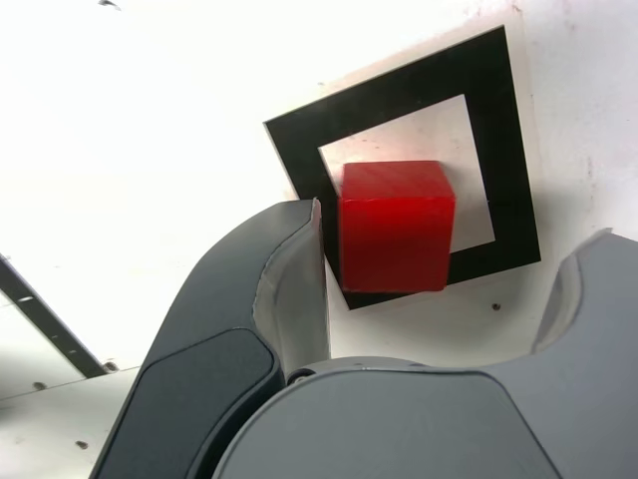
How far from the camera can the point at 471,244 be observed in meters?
0.185

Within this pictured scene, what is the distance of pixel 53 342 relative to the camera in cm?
24.6

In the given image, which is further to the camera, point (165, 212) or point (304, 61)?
point (165, 212)

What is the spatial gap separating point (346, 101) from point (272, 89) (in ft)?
0.100

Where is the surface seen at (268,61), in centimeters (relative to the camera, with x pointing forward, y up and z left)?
(15.3, 7.0, 1.9)

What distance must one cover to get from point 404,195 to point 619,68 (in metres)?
0.097

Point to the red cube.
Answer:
(396, 225)

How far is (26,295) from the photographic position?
0.228 m

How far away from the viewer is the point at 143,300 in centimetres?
22.1

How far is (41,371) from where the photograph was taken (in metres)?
0.261

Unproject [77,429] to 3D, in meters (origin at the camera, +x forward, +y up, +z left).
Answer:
(0.292, -0.144, 0.181)

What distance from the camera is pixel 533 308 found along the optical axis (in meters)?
0.200

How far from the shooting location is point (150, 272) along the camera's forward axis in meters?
0.211

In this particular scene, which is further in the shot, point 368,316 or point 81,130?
point 368,316

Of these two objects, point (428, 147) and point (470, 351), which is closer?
point (428, 147)

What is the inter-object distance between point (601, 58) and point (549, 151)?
3.6 cm

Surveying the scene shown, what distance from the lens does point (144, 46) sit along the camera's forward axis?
0.154 meters

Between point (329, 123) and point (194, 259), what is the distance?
100 mm
